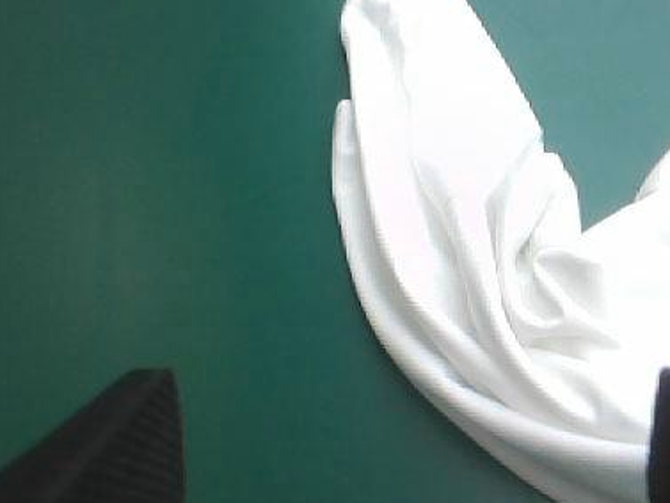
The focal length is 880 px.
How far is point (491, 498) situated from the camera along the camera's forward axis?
13.67 inches

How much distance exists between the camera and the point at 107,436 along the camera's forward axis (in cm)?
9.9

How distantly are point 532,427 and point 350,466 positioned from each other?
0.075 m

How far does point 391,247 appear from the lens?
1.281ft

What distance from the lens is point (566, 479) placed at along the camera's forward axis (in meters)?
0.342

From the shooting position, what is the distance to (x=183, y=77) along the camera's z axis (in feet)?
1.557

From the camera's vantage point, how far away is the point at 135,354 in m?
0.406

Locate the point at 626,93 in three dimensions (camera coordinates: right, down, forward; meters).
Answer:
(0.143, -0.077, 0.417)

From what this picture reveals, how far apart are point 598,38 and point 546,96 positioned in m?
0.045

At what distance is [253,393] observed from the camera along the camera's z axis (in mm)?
386

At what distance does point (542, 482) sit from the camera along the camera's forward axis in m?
0.344

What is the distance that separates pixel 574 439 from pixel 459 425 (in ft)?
0.153

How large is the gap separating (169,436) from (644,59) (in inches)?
14.67

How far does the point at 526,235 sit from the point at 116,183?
8.13 inches

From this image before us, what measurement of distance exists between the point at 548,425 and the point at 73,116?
0.293 meters

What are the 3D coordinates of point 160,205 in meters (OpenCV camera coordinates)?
(-0.085, -0.023, 0.440)

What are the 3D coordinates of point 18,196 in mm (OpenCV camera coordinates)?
(-158, -28, 458)

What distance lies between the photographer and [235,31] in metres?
0.483
